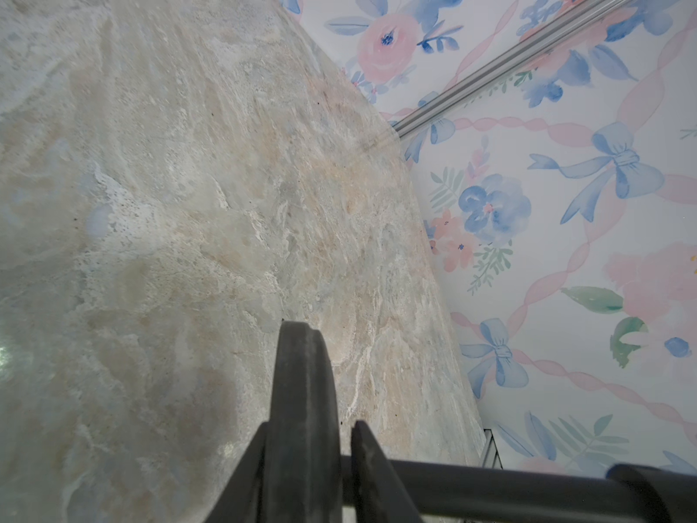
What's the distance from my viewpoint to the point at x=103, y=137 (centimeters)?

15.8 cm.

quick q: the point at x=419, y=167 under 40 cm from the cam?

no

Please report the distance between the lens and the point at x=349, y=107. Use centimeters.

The point at x=349, y=107 sits about 53.6 cm away.

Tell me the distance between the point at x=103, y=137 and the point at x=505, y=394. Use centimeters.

~77.3 cm

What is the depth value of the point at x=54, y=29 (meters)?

It's 0.151 m away.

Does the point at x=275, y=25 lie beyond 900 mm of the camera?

no

